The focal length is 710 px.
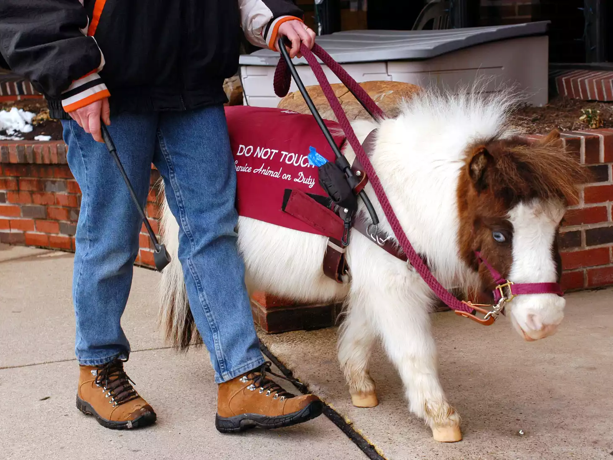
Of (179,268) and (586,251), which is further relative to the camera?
(586,251)

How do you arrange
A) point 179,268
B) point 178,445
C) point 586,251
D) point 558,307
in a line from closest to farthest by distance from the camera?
point 558,307, point 178,445, point 179,268, point 586,251

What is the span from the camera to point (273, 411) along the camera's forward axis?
2528 millimetres

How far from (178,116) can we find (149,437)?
1.17 m

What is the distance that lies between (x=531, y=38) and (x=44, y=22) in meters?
3.02

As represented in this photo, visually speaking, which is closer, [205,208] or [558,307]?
[558,307]

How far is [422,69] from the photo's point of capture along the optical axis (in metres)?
3.87

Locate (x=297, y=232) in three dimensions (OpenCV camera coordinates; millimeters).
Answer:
(-33, 10, 2592)

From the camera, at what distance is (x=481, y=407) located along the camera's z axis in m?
2.71

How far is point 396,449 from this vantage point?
2.43 meters

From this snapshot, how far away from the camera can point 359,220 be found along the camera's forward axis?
2.47 metres

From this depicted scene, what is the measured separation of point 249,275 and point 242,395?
476mm

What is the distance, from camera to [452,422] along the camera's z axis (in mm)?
2442

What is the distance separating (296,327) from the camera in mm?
3547

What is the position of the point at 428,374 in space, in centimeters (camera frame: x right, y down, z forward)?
(42, 50, 245)

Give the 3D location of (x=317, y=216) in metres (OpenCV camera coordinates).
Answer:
(0.04, -0.05, 2.52)

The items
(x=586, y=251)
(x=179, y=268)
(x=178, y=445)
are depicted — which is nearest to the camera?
(x=178, y=445)

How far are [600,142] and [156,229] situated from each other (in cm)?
259

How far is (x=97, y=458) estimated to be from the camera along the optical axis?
247 centimetres

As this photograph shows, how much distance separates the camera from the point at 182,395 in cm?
295

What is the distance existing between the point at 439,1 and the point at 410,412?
15.2 ft

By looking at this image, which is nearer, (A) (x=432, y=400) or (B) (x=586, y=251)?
(A) (x=432, y=400)

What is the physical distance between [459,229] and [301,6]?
752cm
